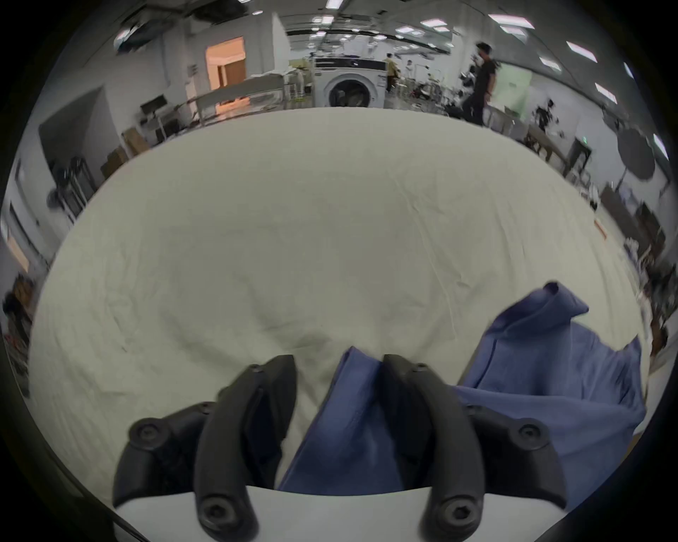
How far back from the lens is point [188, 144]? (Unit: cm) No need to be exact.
About 37 centimetres.
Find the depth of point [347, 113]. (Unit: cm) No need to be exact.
About 44 centimetres.
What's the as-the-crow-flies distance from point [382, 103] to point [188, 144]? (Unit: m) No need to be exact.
About 1.65 metres.
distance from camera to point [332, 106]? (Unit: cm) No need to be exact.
About 131 centimetres.
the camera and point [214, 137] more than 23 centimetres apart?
Yes.
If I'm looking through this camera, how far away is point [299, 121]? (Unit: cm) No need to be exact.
About 38 centimetres.
